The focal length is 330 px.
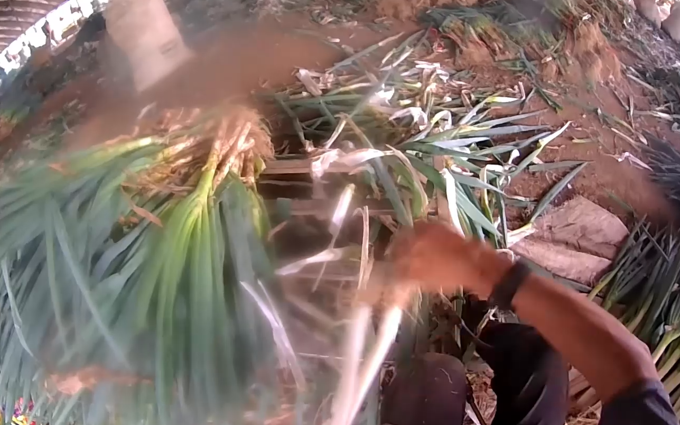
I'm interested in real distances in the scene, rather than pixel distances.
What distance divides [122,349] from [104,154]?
1.200 ft

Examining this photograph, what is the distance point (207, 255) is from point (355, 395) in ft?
1.135

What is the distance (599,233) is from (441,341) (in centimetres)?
77.1

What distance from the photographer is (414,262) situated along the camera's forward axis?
1.429 feet

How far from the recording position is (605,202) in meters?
0.930

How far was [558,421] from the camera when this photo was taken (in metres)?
0.331

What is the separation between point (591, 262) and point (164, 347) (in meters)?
1.144

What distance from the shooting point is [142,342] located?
1.371ft

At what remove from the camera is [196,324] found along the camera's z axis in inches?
19.49

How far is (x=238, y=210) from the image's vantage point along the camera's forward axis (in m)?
0.668

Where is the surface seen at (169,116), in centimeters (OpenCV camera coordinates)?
(-51.4, -29.2, 86.1)

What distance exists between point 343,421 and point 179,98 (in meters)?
1.935

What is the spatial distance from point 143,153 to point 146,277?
286 mm

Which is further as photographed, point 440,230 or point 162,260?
point 162,260

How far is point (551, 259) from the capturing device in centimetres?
86.2

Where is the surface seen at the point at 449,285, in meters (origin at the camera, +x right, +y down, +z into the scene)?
(0.139, 0.091, 0.390)

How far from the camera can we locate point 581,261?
2.646ft

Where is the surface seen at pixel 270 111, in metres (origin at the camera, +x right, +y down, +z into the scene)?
(-0.314, -0.463, 1.420)

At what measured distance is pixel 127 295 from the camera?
0.421 metres
